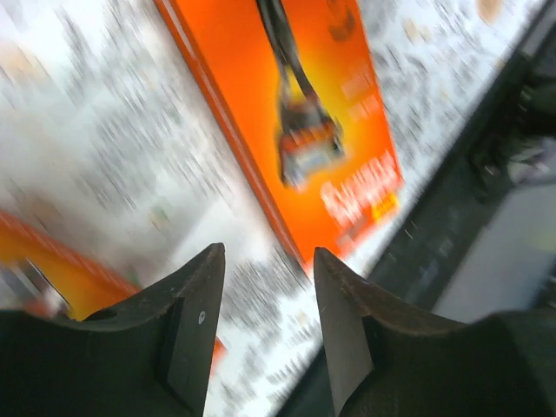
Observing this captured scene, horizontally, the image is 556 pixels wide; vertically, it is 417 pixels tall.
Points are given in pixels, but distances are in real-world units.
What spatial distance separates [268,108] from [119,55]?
7.5 cm

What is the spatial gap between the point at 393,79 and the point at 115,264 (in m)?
0.229

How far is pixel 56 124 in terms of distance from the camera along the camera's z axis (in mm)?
151

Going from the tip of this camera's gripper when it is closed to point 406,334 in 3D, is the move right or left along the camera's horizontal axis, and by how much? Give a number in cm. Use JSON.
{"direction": "right", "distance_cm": 2.1}

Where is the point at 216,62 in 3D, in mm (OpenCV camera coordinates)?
(-25, -69, 157)

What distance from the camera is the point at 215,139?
193 millimetres

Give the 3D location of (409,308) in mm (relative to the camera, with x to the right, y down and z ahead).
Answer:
(33, 23, 81)

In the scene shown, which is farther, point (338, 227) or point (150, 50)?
point (338, 227)

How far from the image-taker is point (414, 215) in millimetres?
321

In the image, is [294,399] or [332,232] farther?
[294,399]

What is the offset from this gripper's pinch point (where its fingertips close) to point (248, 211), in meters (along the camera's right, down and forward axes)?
(-0.013, -0.018, 0.067)

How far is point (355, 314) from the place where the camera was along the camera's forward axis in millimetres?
77

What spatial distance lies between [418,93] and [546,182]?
329 mm

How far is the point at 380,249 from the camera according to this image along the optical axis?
0.301 m

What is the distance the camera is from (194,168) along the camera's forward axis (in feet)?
0.624

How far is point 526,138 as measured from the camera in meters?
0.368

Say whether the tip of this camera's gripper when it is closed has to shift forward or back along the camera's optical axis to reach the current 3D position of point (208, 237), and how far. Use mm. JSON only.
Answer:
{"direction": "forward", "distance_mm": 57}

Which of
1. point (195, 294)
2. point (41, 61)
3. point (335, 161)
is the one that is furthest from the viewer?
point (335, 161)

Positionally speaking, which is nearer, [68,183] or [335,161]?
[68,183]

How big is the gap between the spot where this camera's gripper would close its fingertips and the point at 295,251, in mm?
72

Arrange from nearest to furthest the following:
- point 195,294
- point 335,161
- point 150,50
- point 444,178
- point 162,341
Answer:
point 162,341, point 195,294, point 150,50, point 335,161, point 444,178

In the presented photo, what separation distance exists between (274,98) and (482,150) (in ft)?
0.898

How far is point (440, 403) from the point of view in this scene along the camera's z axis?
45 mm

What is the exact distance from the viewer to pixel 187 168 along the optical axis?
0.617 ft

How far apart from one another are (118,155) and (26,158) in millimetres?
38

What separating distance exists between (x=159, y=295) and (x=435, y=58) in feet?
0.944

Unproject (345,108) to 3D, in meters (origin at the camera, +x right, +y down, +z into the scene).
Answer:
(0.045, -0.063, 0.206)
